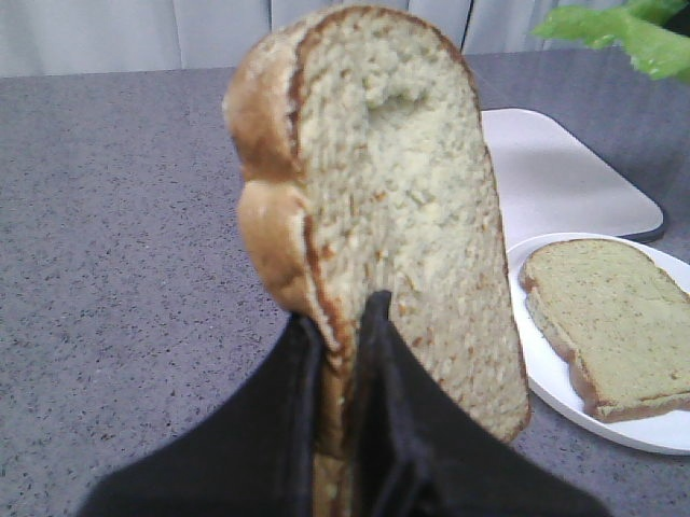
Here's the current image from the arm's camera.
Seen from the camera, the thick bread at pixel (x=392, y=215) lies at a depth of 130 mm.
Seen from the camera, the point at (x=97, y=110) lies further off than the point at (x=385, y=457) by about 496 mm.
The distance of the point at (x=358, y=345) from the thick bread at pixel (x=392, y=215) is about 35 mm.
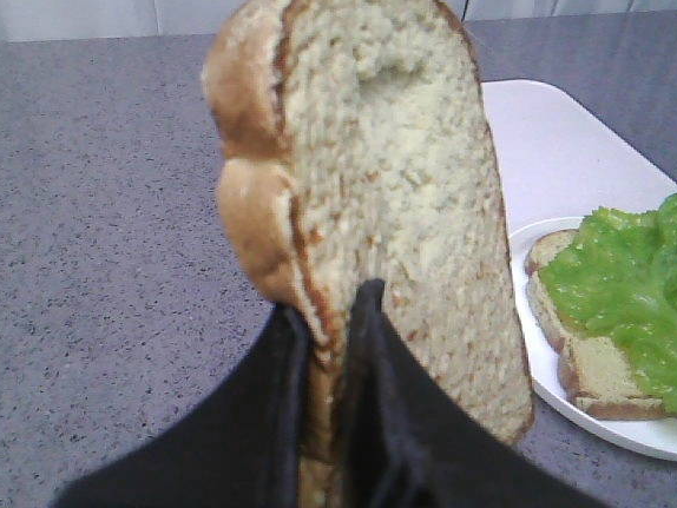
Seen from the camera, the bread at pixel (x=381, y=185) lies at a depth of 132 mm.
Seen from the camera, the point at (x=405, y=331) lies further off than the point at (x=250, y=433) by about 66 mm.
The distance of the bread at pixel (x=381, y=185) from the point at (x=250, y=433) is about 73 mm.
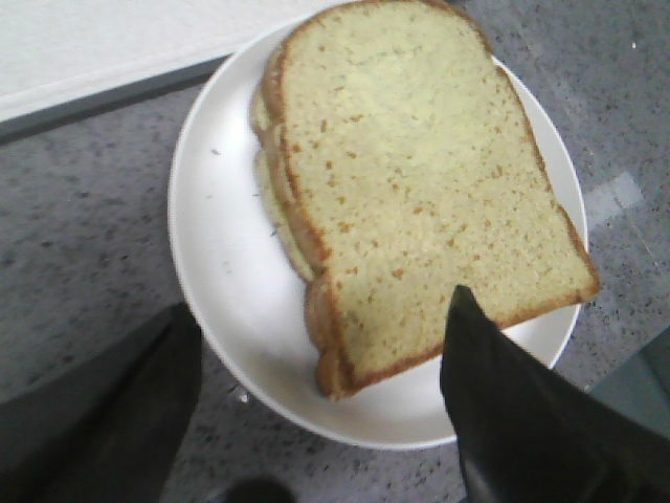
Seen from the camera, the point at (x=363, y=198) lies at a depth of 183 mm.
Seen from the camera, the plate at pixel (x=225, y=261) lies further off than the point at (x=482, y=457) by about 109 mm.
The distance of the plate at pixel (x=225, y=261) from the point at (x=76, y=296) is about 54 mm.
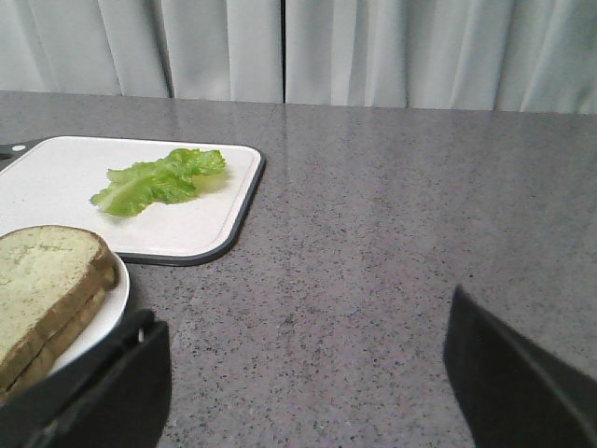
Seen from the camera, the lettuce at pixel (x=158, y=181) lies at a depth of 505 mm.
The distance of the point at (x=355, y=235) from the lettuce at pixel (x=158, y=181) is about 224 mm.
